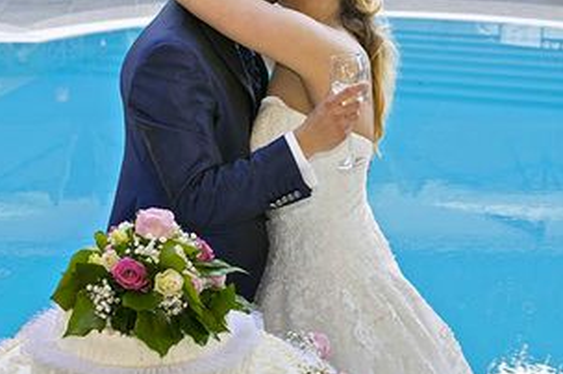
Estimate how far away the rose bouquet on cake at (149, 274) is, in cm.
239.8
